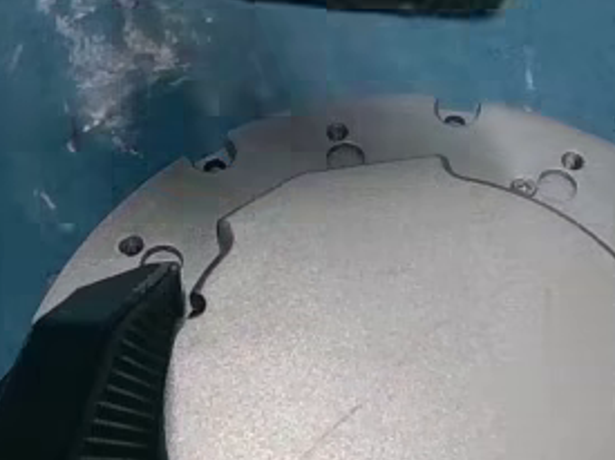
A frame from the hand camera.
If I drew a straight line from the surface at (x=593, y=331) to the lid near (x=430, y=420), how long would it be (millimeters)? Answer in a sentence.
The 3D distance between the surface at (x=593, y=331) and the lid near (x=430, y=420) comes to 21 mm.
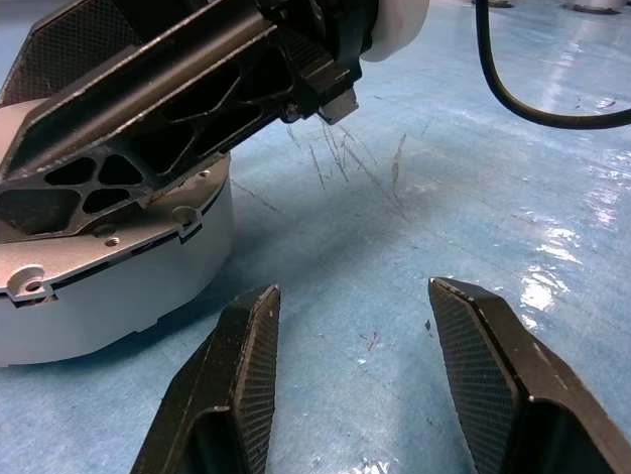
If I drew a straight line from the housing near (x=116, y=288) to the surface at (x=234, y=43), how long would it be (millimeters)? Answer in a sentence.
The 3D distance between the housing near (x=116, y=288) and the surface at (x=234, y=43) comes to 61 mm.
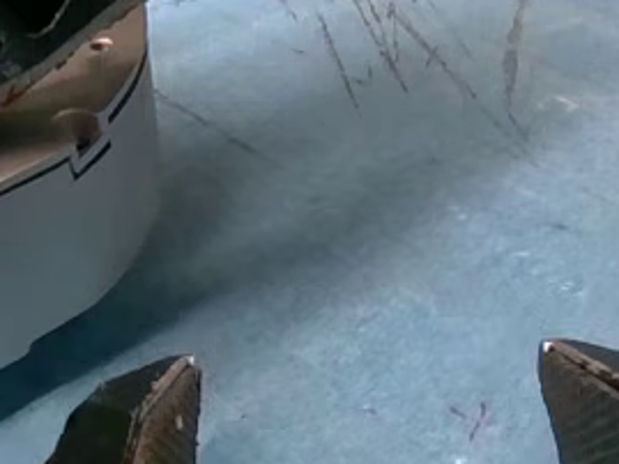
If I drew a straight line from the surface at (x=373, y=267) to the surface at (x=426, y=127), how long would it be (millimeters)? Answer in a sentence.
The 3D distance between the surface at (x=373, y=267) and the surface at (x=426, y=127) comes to 43 mm.
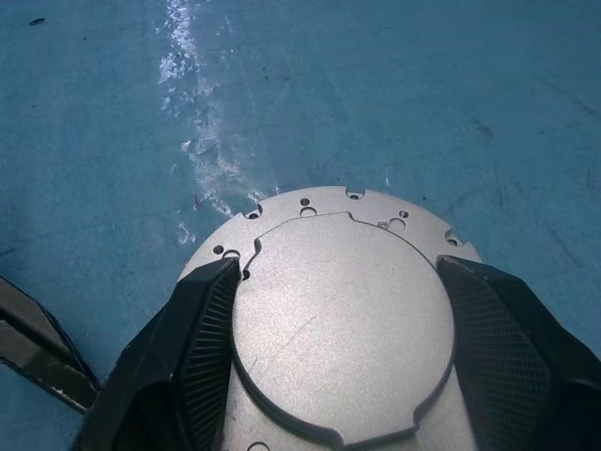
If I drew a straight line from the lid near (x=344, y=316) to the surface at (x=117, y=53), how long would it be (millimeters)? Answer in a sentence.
The 3D distance between the lid near (x=344, y=316) and the surface at (x=117, y=53) comes to 198 mm.
